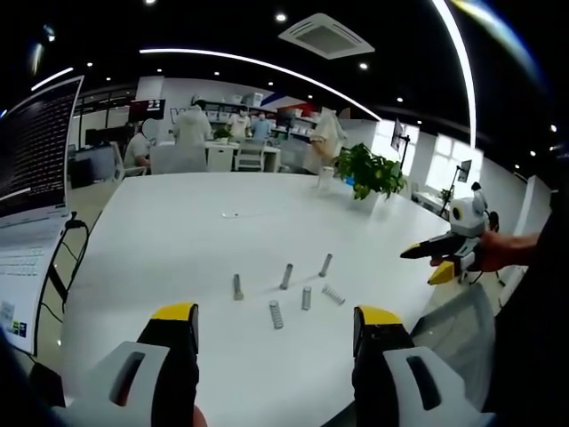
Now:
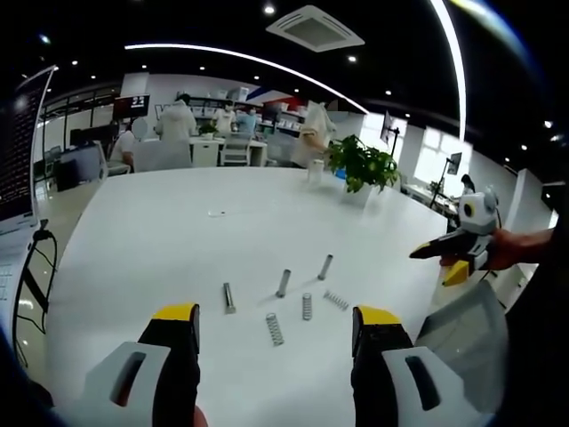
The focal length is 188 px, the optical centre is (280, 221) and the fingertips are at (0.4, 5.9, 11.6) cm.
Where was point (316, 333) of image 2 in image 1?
[314, 322]
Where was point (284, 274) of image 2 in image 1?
[287, 268]
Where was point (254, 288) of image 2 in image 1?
[260, 279]
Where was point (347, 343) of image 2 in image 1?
[347, 341]
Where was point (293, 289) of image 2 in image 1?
[295, 283]
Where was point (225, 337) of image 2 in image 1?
[231, 321]
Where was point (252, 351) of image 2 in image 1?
[255, 332]
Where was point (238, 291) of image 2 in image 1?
[246, 281]
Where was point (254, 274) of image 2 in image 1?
[261, 268]
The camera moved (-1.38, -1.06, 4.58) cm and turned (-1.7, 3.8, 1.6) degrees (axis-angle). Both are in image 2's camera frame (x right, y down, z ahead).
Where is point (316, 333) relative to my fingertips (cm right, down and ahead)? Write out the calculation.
Match in image 1: (314, 322)
Lens distortion: too large to triangulate
Estimated depth: about 25.5 cm
Right of the camera: about 5.7 cm
Down from the camera: about 17.5 cm
From the fingertips = (right, down, depth) - fingertips = (5.7, 17.5, 25.5) - (0.4, 5.9, 11.6) = (5.3, 11.6, 13.9) cm
Would the fingertips close on that exact spot? no
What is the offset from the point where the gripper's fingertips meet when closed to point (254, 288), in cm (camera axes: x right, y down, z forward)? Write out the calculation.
Match in image 1: (260, 279)
Lens distortion: small
Without the rotation = (260, 279) rotated by (1.7, -3.8, -1.6) degrees = (249, 274)
Shift in y = 274 - 288 = -14 px
Pixels from centre = 274 - 221 = 53 px
Depth = (focal length * move down - pixels from centre * move ahead) / shift = (188 * (-1.06) - 53 * 4.58) / (-14) = (-199.28 - 242.74) / (-14) = -442.02 / (-14) = 31.6 cm
Right of the camera: about -4.6 cm
Down from the camera: about 11.8 cm
From the fingertips = (right, down, depth) - fingertips = (-4.6, 11.8, 31.6) - (0.4, 5.9, 11.6) = (-5.0, 5.9, 20.0) cm
Would the fingertips close on that exact spot? no
